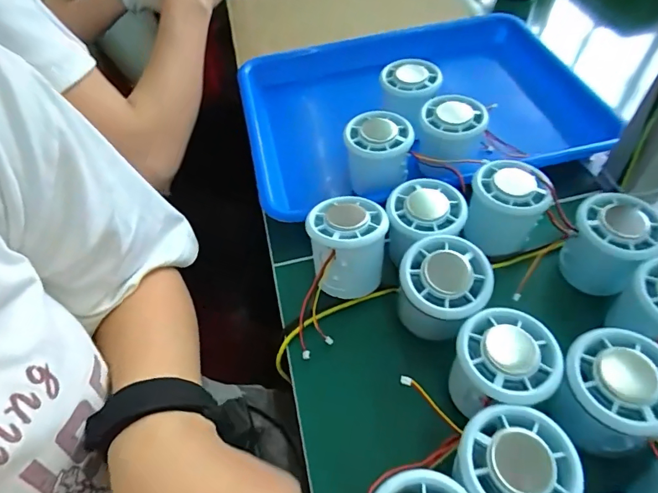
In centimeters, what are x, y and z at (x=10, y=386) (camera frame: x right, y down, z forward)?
(-14.3, 6.3, 20.4)

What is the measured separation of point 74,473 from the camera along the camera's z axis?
234 millimetres

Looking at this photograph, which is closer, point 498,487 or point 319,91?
point 498,487

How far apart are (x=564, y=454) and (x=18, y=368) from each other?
0.263m

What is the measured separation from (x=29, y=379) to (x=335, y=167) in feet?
1.445

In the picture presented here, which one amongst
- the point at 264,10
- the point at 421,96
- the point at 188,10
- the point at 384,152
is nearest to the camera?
the point at 384,152

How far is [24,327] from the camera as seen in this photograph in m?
0.215

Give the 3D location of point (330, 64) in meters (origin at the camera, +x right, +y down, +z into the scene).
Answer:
(0.002, -0.208, 0.501)

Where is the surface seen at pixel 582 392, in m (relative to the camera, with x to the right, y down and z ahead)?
(0.133, 0.076, 0.224)

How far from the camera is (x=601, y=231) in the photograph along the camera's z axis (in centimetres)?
28.8

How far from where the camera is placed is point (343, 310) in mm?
329

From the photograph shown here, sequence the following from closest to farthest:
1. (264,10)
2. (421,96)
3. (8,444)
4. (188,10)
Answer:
(8,444) < (421,96) < (188,10) < (264,10)

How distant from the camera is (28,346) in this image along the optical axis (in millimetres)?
215

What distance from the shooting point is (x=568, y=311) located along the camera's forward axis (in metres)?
0.346

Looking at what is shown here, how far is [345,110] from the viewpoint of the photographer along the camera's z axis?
0.544 metres

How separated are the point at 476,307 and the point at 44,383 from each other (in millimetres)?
231

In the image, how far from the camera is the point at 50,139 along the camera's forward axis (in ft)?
0.787

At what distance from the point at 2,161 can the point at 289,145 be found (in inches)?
14.93

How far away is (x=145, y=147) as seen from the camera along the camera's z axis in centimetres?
40.9

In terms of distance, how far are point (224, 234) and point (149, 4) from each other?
0.352 metres

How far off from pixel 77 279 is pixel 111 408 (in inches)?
3.40

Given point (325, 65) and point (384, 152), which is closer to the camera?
point (384, 152)
